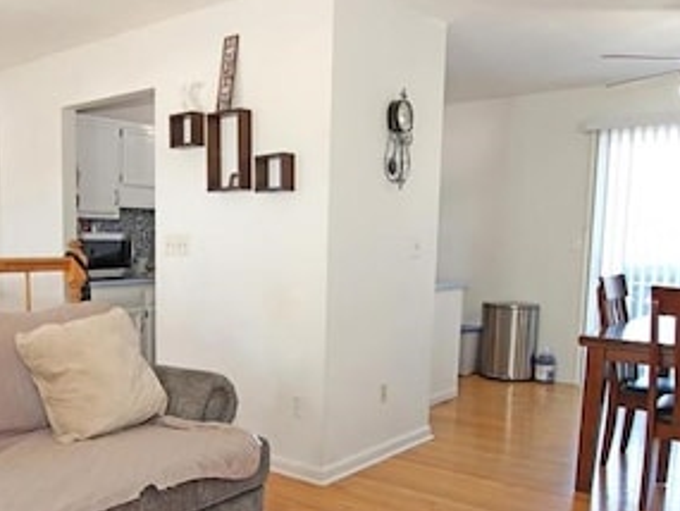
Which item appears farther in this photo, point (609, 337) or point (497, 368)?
point (497, 368)

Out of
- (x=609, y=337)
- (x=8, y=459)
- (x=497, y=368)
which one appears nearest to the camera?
(x=8, y=459)

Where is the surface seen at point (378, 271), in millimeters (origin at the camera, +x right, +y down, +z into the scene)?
(182, 92, 4059)

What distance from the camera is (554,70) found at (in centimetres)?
588

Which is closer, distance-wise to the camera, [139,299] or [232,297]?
[232,297]

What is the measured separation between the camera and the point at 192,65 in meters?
4.07

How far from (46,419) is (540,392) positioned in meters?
4.55

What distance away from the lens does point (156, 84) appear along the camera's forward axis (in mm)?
4237

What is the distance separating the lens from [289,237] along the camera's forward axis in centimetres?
373

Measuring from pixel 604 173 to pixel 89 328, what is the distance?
16.5 feet

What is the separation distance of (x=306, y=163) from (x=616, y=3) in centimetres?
182

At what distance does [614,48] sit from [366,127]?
2.18 metres

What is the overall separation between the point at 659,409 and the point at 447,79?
331 cm

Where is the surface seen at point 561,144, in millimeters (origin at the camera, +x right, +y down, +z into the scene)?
(1775, -885, 6733)

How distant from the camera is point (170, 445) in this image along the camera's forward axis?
230 cm

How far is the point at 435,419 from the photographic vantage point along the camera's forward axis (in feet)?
16.8

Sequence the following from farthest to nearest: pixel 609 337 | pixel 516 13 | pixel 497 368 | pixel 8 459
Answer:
pixel 497 368
pixel 516 13
pixel 609 337
pixel 8 459

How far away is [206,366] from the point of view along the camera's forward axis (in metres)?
4.07

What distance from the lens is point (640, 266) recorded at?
6.37 m

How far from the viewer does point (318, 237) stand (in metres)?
3.63

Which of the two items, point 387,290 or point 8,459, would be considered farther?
point 387,290

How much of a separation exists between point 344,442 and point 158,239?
1.57 m

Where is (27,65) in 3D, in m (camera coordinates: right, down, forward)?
(-2.18, -1.32, 5.03)
